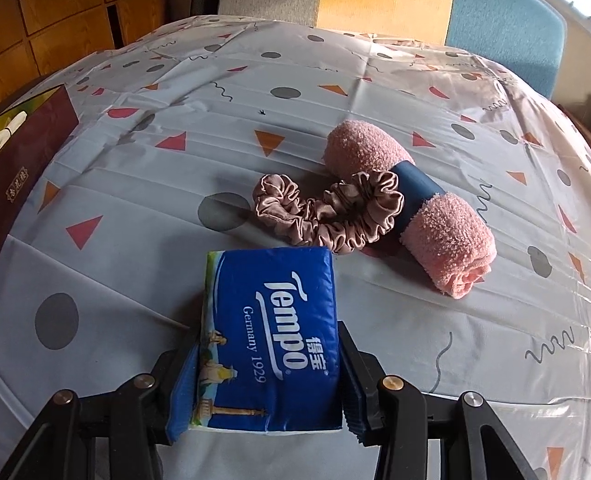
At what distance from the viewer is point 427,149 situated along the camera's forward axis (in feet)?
0.748

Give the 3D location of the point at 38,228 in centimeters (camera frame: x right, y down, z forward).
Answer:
(-18.1, -1.1, 14.0)

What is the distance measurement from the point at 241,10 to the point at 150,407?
1.060 meters

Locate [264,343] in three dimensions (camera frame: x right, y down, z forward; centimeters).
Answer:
(-1.0, 3.5, 9.2)

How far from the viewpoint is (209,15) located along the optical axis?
2.067 feet

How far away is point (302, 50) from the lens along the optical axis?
40.0 cm

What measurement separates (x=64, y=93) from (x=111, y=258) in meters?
0.227

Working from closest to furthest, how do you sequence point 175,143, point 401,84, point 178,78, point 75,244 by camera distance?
point 75,244 → point 175,143 → point 178,78 → point 401,84

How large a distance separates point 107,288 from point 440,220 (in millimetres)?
174

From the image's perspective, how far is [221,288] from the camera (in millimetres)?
104

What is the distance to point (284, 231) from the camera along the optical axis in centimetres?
14.4

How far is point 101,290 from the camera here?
12.1cm

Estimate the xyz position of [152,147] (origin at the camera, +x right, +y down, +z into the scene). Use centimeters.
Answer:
(-10.9, -7.3, 19.3)

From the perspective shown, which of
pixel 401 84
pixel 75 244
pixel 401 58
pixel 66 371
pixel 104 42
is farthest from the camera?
pixel 104 42

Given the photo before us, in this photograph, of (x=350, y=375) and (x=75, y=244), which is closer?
(x=350, y=375)

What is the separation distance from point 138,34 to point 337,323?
143.8 cm

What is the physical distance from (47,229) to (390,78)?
45.6 cm

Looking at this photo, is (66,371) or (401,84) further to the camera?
(401,84)

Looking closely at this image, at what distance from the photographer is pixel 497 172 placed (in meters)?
0.226

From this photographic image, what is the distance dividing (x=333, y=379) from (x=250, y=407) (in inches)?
1.13

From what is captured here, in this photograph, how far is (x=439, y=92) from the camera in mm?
350

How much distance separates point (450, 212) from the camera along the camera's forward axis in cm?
13.2

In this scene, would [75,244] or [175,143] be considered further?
[175,143]
